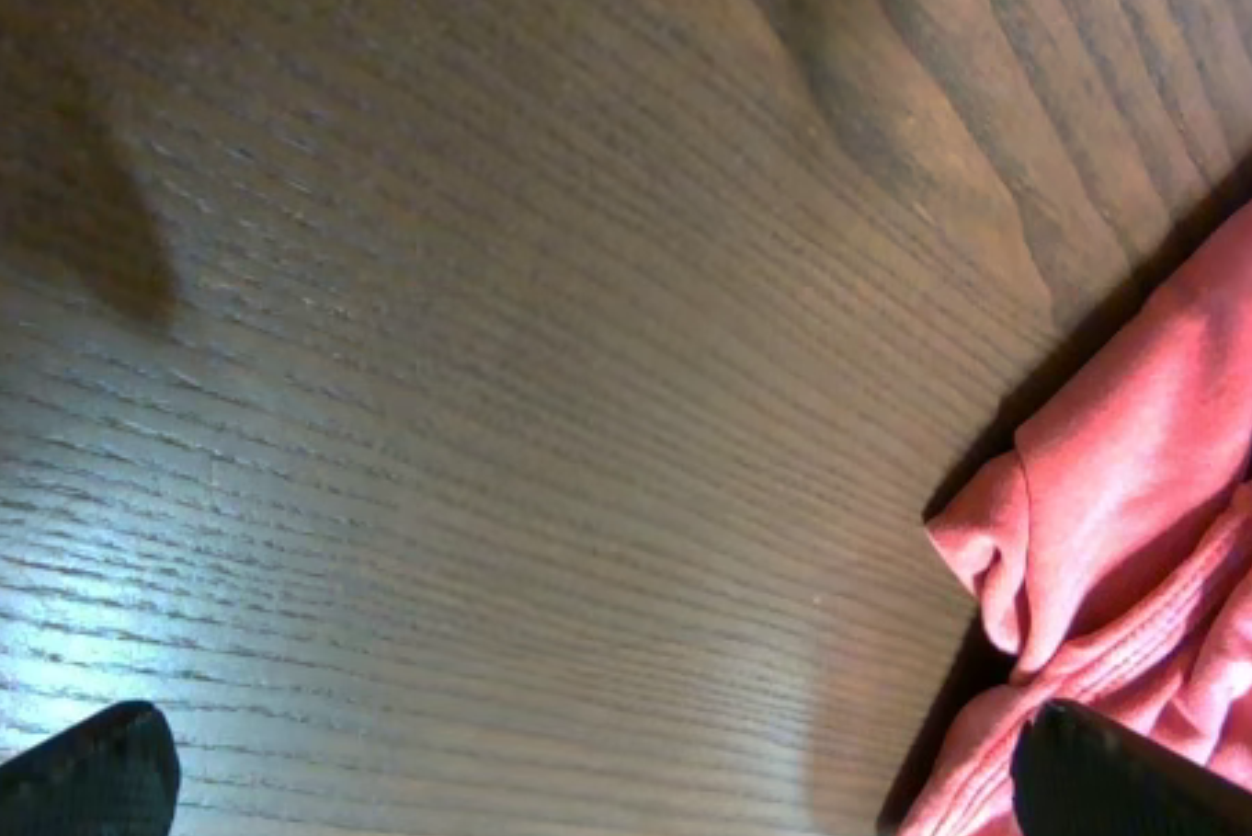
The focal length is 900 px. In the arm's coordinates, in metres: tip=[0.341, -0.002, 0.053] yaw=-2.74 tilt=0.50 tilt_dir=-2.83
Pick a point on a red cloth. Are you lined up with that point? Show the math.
Red cloth: at (1220, 597)
Where the gripper would land: (402, 466)
Gap right in the picture: about 0.191 m
Gap up in the picture: about -0.067 m
Picture right, in the arm's axes = (cos(yaw), sin(yaw)) = (cos(-2.74), sin(-2.74)) = (-0.920, -0.391)
Picture up, in the arm's axes = (-sin(yaw), cos(yaw)) = (0.391, -0.920)
Move = gap right * picture right + gap up * picture up = 0.191 * (-0.920, -0.391) + (-0.067) * (0.391, -0.920) = (-0.202, -0.013) m
Goal = tip + move = (0.341, -0.002) + (-0.202, -0.013) = (0.139, -0.015) m
Length of the move = sqrt((-0.202)^2 + (-0.013)^2) = 0.202 m
Lined up (within 0.02 m)? 0.202 >= 0.02, so no
